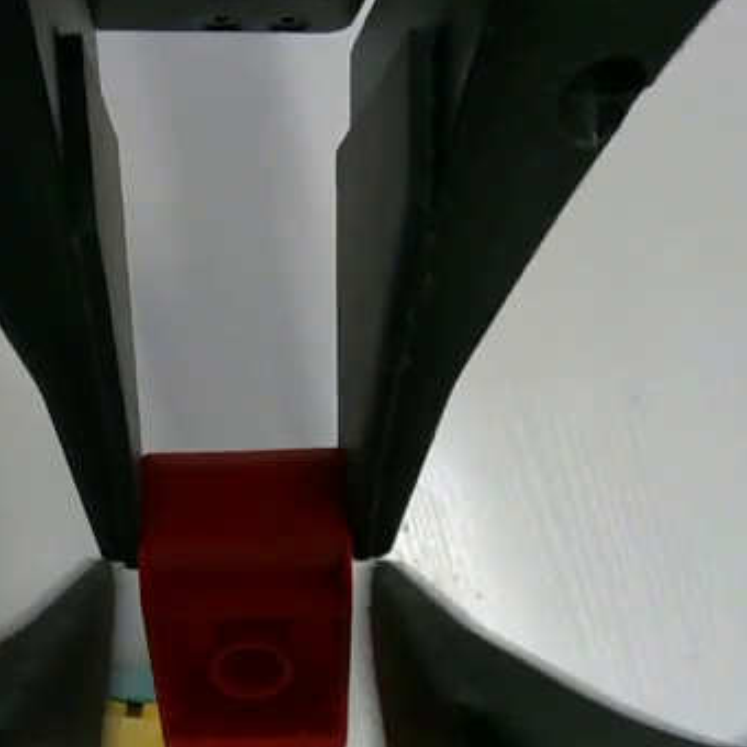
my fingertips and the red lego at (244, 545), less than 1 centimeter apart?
nope
